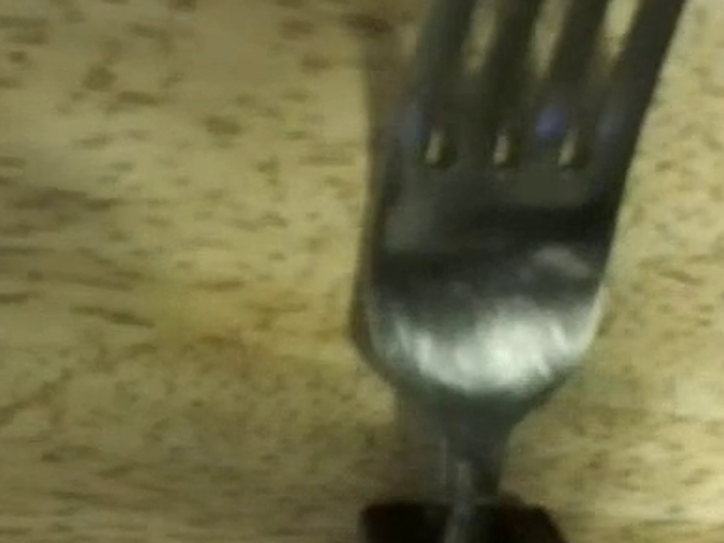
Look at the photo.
silver fork position in the image ... (x=495, y=273)
